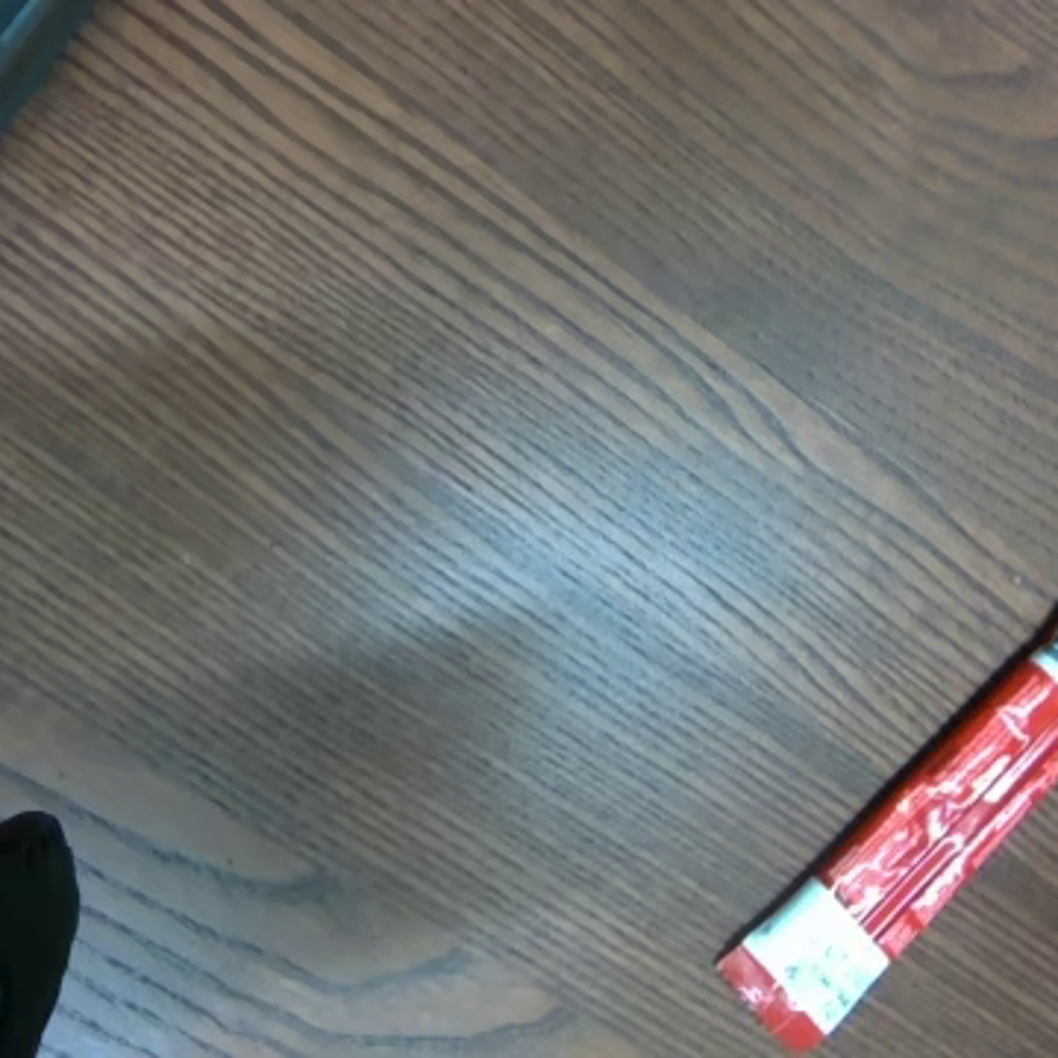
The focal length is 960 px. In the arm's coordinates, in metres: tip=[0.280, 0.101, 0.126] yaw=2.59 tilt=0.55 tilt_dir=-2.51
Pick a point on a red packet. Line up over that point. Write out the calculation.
Red packet: pixel (812, 956)
Going straight down, the gripper lands at: (429, 700)
Gap right in the image ~ 0.095 m
Gap up in the image ~ -0.065 m
Image right, in the arm's axes = (cos(yaw), sin(yaw)) = (cos(2.59), sin(2.59)) = (-0.852, 0.524)
Image up, in the arm's axes = (-sin(yaw), cos(yaw)) = (-0.524, -0.852)
Move = gap right * image right + gap up * image up = 0.095 * (-0.852, 0.524) + (-0.065) * (-0.524, -0.852) = (-0.047, 0.105) m
Goal = tip + move = (0.280, 0.101) + (-0.047, 0.105) = (0.233, 0.206) m
Distance to move = sqrt((-0.047)**2 + 0.105**2) = 0.115 m
Already lined up (within 0.02 m)? 0.115 >= 0.02, so no
